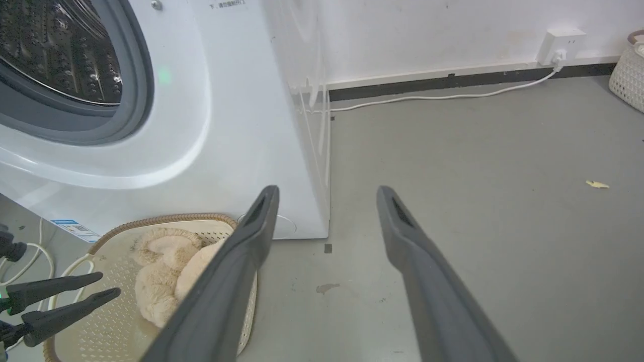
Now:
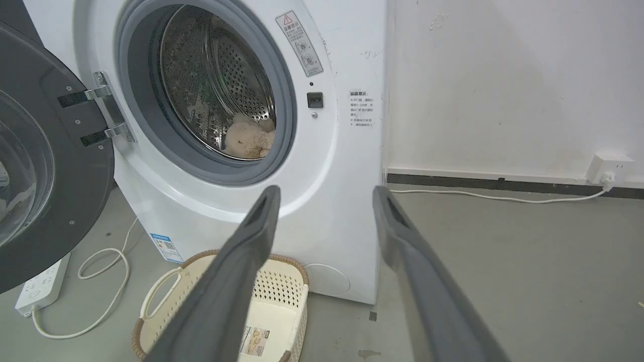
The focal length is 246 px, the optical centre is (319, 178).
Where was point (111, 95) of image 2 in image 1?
out of view
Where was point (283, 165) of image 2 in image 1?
[154, 98]
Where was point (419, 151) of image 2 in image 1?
[361, 56]
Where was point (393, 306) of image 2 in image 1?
[349, 234]
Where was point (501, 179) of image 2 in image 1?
[451, 75]
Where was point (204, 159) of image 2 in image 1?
[59, 113]
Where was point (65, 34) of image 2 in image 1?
out of view
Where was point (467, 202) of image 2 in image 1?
[417, 107]
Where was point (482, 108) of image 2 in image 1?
out of view
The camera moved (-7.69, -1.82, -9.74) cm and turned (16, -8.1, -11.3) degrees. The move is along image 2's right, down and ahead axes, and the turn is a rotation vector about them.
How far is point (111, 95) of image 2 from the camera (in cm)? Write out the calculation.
Same point in image 1: out of view, so can't triangulate
Depth by eye: about 45.3 cm
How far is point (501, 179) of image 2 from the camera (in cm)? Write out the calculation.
Same point in image 1: (451, 75)
Lens distortion: small
With the camera's turn undone = (451, 75) rotated by (-16, 8.1, 11.3) degrees = (502, 174)
Parallax in y = 174 - 179 = -5 px, too small to triangulate
Depth by eye: about 83.7 cm
